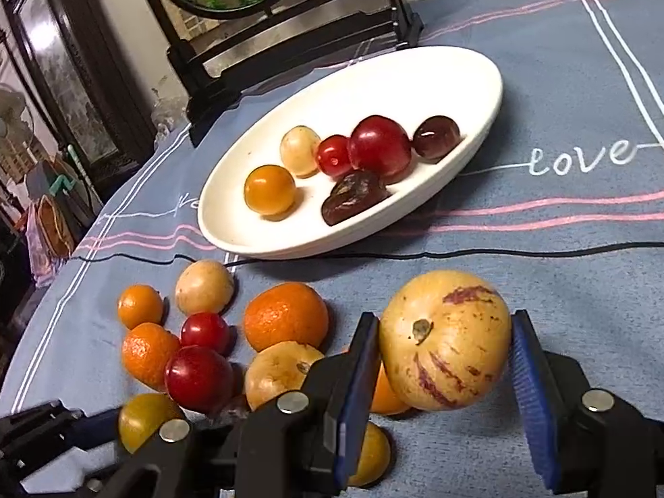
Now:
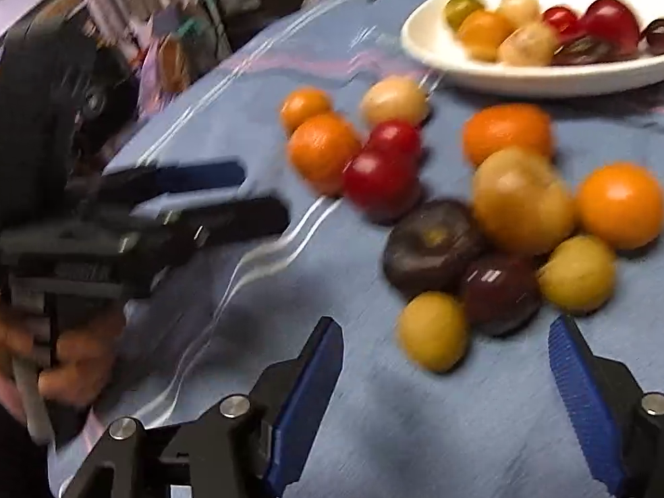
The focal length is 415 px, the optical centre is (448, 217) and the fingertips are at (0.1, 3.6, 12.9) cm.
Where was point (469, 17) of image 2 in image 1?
[249, 179]
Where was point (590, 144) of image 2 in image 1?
[362, 298]
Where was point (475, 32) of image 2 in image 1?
[256, 195]
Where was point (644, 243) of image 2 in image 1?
[405, 410]
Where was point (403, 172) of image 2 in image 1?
[210, 368]
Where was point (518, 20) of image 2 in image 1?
[298, 163]
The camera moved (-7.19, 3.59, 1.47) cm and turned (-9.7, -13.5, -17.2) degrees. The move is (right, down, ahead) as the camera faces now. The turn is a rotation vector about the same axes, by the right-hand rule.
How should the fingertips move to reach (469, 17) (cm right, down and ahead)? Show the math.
Match in image 1: (249, 179)
Lens distortion: too large to triangulate
Depth by eye: about 27.3 cm
Right of the camera: about 1.5 cm
Down from the camera: about -14.3 cm
From the fingertips = (right, down, depth) - fingertips = (1.5, -14.3, 27.3) - (0.1, 3.6, 12.9) = (1.4, -17.9, 14.4) cm
Between the fingers? no
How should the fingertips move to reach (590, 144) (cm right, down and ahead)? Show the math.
Match in image 1: (362, 298)
Lens distortion: small
With the camera's turn undone = (362, 298) rotated by (9.7, 13.5, 17.2) degrees = (451, 213)
Parallax in x = 451 - 590 = -139 px
Pixels from centre = 451 - 448 = 3 px
Depth = (focal length * move right - pixels from centre * move ahead) / parallax = (415 * (-7.19) - 3 * 1.47) / (-139) = (-2983.85 - 4.41) / (-139) = -2988.26 / (-139) = 21.5 cm
Right of the camera: about 7.7 cm
Down from the camera: about -4.0 cm
From the fingertips = (right, down, depth) - fingertips = (7.7, -4.0, 21.5) - (0.1, 3.6, 12.9) = (7.6, -7.6, 8.6) cm
Between the fingers? no
